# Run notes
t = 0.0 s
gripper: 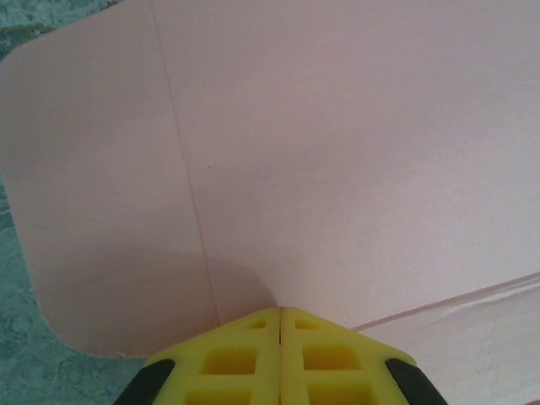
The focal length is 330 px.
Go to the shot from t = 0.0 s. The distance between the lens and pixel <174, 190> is 3.6 inches.
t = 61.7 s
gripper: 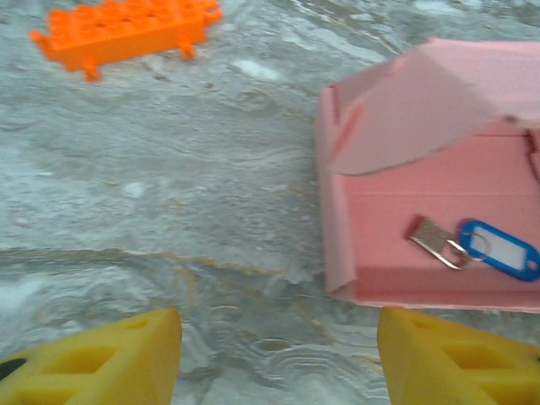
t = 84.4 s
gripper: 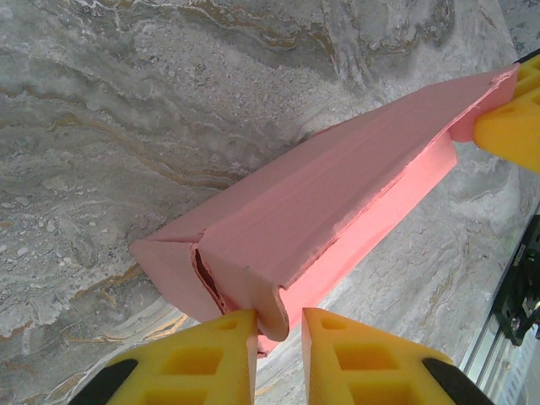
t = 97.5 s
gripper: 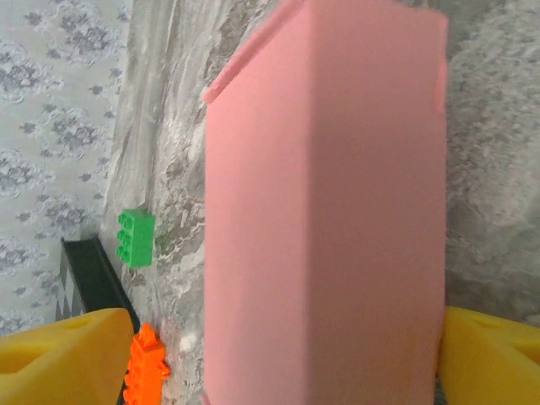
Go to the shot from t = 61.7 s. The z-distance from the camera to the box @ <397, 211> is 7.5 inches.
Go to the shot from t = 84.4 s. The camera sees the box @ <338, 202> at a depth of 3.6 inches.
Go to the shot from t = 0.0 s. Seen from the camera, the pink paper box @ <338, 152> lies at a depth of 3.9 inches.
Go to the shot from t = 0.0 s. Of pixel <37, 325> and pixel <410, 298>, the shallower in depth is pixel <37, 325>.
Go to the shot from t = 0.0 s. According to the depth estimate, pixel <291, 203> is 3.8 inches from the camera.
